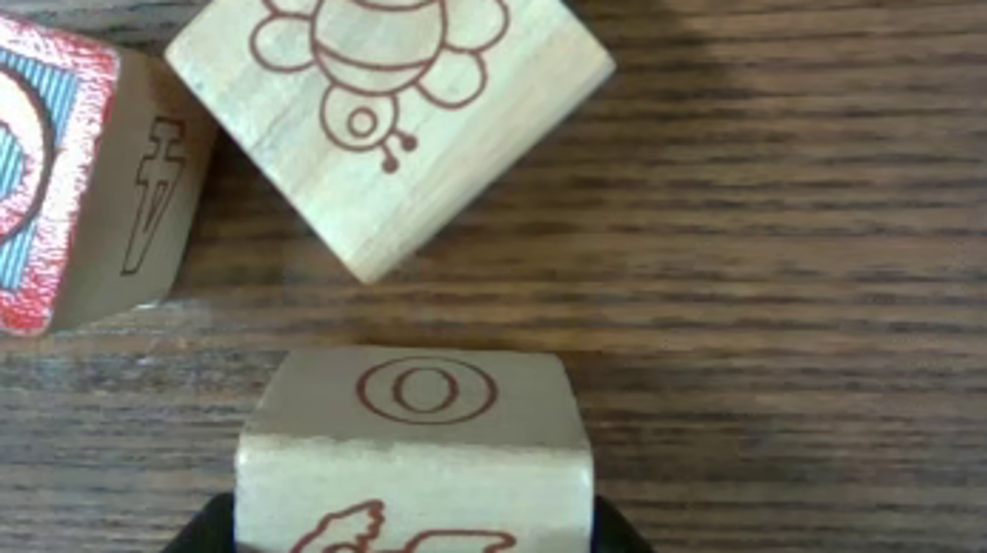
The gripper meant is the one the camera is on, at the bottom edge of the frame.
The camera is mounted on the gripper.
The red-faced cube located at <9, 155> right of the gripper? nope
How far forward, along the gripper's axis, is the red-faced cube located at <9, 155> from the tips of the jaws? approx. 0.012 m
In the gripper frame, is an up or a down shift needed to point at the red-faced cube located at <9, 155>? up
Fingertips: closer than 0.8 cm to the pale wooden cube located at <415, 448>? nope
